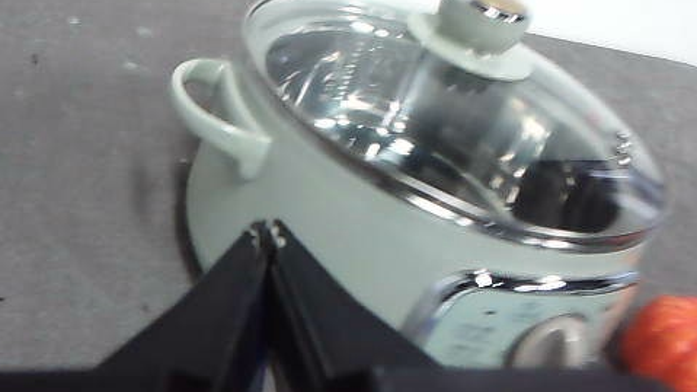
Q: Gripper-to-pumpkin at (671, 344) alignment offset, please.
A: right: 9.4 inches and down: 7.7 inches
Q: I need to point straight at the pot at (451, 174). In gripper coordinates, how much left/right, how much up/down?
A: right: 5.0 inches and down: 5.1 inches
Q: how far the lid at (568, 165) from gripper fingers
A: 12.7 inches
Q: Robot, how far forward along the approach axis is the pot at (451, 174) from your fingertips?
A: 11.7 inches
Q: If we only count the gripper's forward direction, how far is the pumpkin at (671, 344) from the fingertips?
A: 8.0 inches
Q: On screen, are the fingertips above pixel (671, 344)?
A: yes
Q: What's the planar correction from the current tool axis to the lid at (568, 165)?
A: right: 7.1 inches and down: 3.9 inches
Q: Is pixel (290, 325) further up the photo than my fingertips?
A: no
